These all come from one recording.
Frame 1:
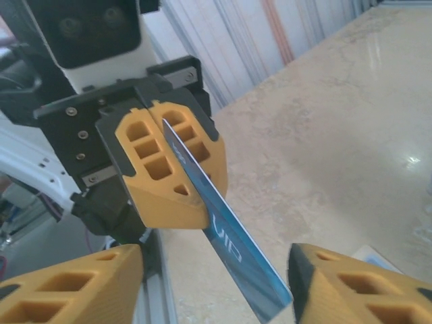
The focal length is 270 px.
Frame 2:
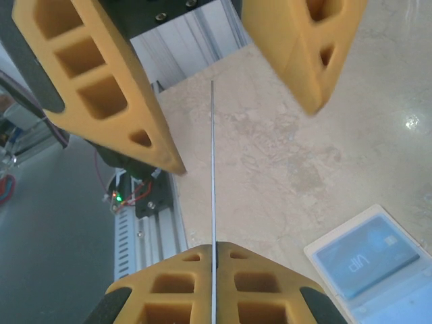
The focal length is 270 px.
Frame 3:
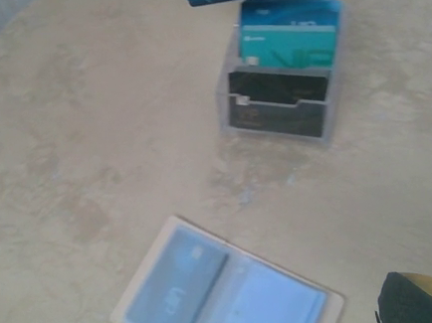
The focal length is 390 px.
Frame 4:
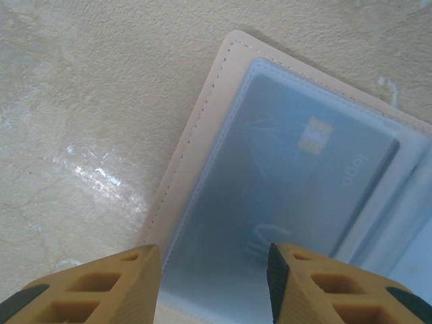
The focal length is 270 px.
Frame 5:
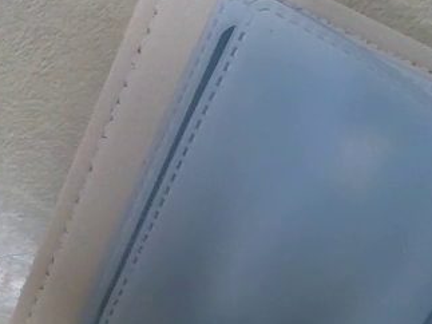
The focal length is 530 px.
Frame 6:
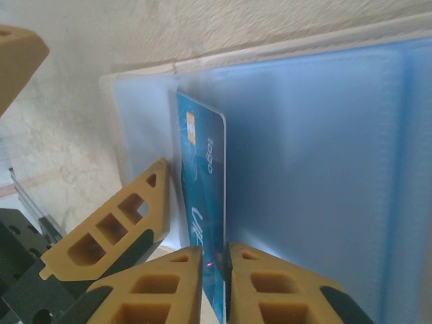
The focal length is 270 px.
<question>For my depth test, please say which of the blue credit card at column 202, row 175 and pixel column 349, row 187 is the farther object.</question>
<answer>the blue credit card at column 202, row 175</answer>
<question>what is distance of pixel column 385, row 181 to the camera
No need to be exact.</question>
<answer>3 in</answer>
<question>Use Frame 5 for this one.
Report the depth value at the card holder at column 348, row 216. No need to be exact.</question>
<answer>4 in</answer>
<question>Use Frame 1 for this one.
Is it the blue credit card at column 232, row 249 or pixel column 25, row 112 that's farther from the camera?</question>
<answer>pixel column 25, row 112</answer>
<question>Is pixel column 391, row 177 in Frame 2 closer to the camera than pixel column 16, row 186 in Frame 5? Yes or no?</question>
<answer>no</answer>
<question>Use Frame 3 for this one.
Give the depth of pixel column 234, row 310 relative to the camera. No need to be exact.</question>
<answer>12 in</answer>
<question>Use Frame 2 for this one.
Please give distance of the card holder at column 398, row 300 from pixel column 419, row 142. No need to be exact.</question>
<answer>8 in</answer>
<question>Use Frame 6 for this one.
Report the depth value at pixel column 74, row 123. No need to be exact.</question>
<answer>9 in</answer>
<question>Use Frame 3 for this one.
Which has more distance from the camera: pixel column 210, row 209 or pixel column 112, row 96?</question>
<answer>pixel column 112, row 96</answer>
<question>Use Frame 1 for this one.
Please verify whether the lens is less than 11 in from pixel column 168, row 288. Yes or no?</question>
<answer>no</answer>
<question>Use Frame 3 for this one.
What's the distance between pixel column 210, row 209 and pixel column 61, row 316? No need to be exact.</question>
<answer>7 in</answer>
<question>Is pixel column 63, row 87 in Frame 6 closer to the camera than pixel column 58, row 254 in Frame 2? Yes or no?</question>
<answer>yes</answer>
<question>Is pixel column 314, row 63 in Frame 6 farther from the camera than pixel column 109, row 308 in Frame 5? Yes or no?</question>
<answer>no</answer>
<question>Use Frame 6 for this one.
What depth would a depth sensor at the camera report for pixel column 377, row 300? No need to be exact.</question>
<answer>3 in</answer>
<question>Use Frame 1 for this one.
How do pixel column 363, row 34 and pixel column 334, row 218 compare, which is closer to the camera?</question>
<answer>pixel column 334, row 218</answer>
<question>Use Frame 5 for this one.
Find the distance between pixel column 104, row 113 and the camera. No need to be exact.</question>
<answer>4 in</answer>
